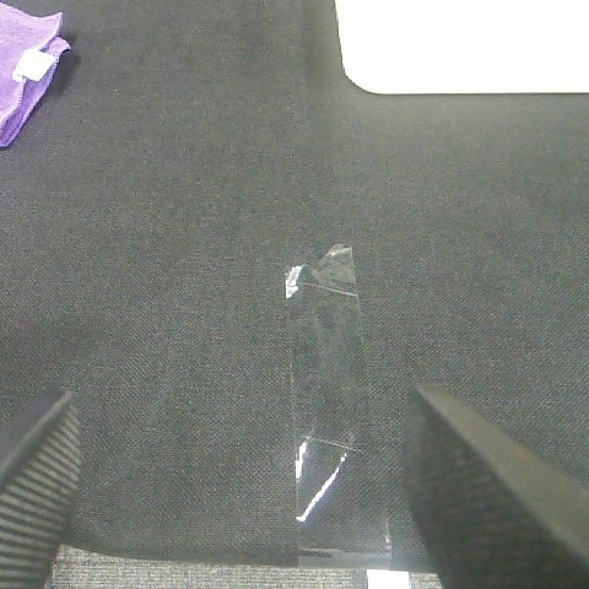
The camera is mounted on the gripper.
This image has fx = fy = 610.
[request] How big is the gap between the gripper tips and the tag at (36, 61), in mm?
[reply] around 433 mm
